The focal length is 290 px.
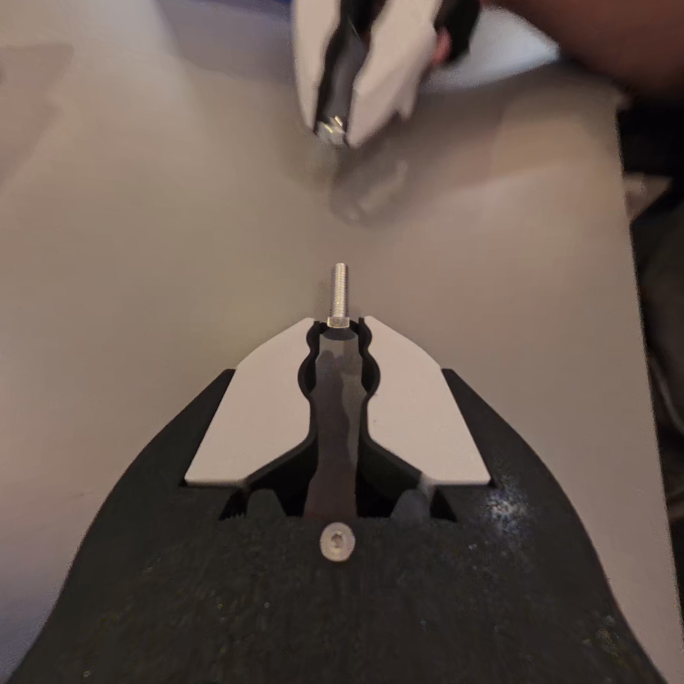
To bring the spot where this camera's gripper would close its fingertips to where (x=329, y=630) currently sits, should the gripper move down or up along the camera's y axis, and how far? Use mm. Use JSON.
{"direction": "down", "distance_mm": 50}

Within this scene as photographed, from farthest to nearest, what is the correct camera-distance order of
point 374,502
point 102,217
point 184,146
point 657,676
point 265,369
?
point 184,146
point 102,217
point 374,502
point 265,369
point 657,676

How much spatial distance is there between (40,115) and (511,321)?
36.1 cm

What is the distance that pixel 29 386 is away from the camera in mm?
149

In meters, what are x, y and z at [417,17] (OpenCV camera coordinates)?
(0.033, -0.143, 0.127)

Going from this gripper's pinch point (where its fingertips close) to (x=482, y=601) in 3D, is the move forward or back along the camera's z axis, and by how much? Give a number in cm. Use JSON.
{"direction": "back", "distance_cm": 10.1}

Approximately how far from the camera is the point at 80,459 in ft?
0.46

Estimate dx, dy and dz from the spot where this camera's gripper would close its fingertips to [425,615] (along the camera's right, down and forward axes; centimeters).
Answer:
(1.3, 4.9, -10.2)

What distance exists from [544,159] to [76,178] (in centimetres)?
33.8

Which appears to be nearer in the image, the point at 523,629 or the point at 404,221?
the point at 523,629

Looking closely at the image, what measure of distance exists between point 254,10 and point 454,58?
0.23m

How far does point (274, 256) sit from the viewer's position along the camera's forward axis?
0.18m

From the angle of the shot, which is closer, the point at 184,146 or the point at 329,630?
the point at 329,630

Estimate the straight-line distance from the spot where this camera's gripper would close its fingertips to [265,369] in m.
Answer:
0.06

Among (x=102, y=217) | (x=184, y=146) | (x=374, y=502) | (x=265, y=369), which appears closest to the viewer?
(x=265, y=369)

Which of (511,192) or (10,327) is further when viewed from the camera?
(511,192)

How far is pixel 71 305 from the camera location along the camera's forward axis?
165 mm

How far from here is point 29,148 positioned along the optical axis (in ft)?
0.66

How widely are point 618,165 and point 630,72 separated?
9.9 cm

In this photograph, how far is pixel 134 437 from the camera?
144mm

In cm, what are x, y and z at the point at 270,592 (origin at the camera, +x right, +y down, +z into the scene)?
(-1.1, 3.8, 4.3)

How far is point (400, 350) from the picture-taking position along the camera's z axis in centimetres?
10.3

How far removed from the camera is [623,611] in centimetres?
13.1

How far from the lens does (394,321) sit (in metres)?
0.17

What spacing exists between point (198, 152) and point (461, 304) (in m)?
0.21

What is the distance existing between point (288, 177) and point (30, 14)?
0.934 feet

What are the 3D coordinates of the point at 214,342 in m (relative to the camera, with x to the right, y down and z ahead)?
(-0.072, 0.000, 0.162)
